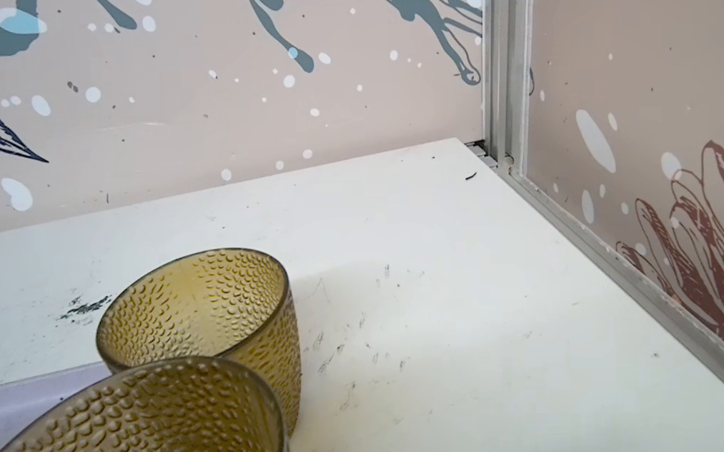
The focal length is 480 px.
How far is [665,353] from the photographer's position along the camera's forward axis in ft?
0.80

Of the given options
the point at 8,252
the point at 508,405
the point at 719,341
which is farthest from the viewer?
the point at 8,252

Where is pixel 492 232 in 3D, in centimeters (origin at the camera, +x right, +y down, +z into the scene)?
(10.5, 0.5, 36.6)

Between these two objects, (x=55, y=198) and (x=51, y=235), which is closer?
(x=51, y=235)

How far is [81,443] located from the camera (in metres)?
0.16

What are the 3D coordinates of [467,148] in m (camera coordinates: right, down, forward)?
(0.114, -0.075, 0.495)

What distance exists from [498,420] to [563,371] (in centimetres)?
4.8

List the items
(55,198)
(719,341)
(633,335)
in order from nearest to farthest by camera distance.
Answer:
(633,335), (719,341), (55,198)

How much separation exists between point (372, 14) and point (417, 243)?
228mm

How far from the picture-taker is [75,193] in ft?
1.60

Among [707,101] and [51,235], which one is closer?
[707,101]

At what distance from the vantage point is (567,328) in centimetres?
27.4

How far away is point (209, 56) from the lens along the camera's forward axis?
465 mm

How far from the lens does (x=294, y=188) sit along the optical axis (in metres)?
0.47

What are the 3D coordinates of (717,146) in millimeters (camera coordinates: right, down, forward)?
(222, -47, 265)

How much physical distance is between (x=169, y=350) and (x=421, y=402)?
4.85 inches

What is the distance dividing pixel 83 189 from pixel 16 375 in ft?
0.68

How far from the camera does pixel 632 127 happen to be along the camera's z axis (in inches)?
13.33

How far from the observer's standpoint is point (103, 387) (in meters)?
0.16

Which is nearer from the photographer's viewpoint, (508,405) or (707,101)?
(508,405)

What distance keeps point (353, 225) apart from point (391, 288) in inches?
3.47

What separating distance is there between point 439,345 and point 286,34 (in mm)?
317

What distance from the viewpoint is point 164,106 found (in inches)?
18.73
